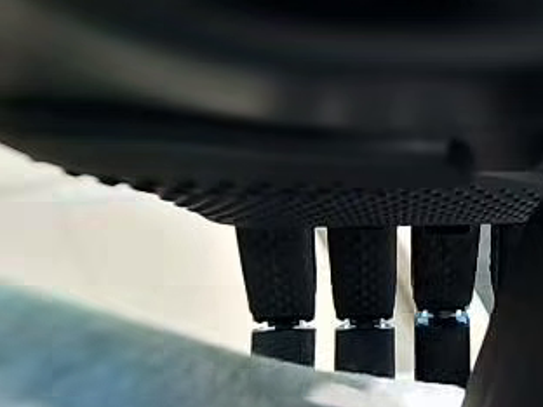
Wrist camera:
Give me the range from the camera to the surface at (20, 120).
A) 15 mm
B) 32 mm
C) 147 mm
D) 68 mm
D
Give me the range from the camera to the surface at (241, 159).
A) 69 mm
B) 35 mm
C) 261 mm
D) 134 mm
A
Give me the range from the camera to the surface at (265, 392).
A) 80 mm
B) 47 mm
A
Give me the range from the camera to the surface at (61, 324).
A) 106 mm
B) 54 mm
A
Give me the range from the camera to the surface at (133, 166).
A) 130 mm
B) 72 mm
B
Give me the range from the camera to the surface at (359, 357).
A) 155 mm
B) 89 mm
A
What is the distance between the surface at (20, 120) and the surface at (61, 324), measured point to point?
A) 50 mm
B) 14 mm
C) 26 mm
A
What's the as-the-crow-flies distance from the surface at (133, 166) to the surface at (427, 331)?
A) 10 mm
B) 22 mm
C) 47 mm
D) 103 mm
D
